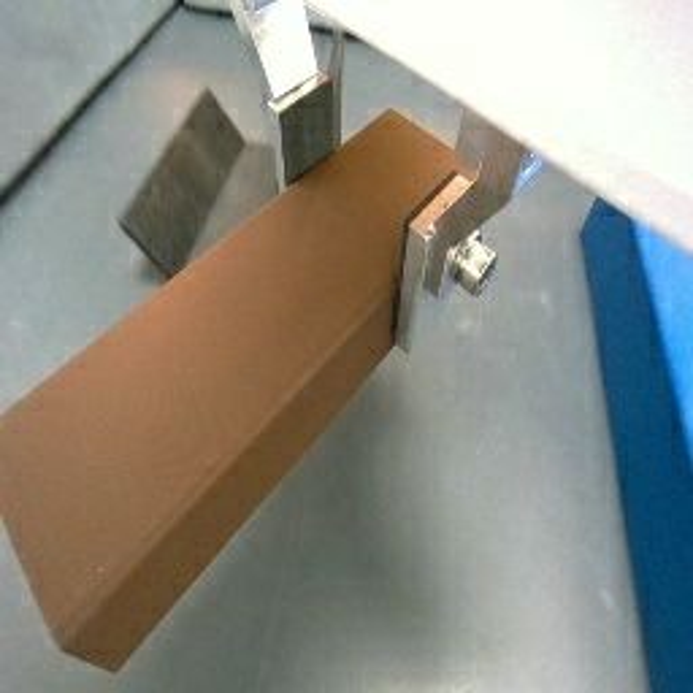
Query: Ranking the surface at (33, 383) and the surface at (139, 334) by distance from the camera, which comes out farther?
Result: the surface at (33, 383)
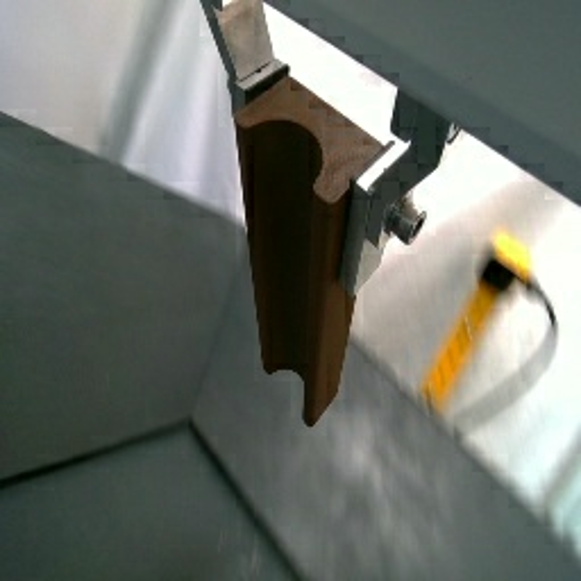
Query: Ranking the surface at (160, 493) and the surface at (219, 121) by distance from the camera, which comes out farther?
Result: the surface at (219, 121)
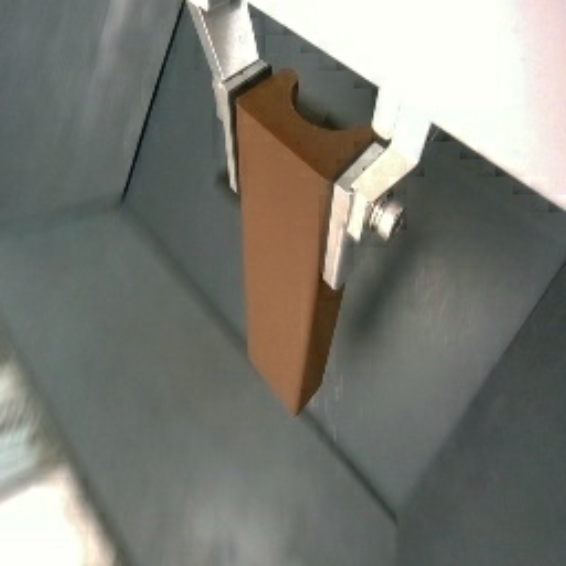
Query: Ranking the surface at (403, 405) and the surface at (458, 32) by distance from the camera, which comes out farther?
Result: the surface at (403, 405)
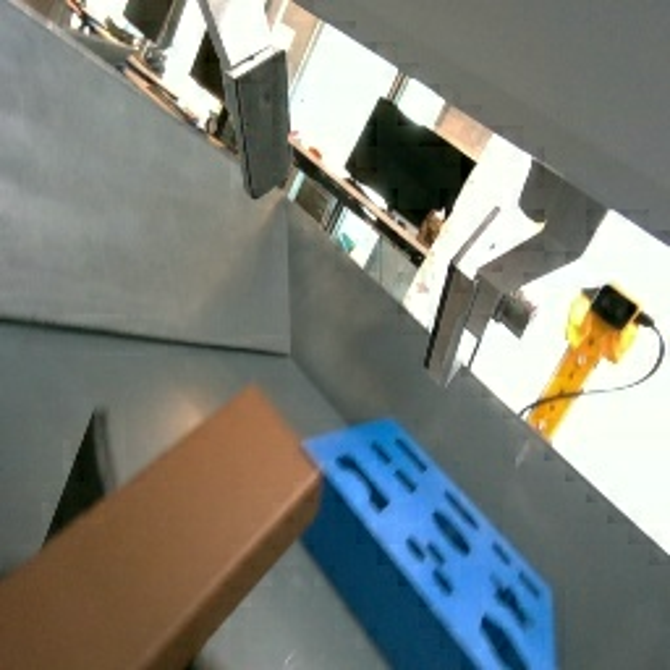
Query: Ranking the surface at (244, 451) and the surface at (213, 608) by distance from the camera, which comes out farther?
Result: the surface at (244, 451)
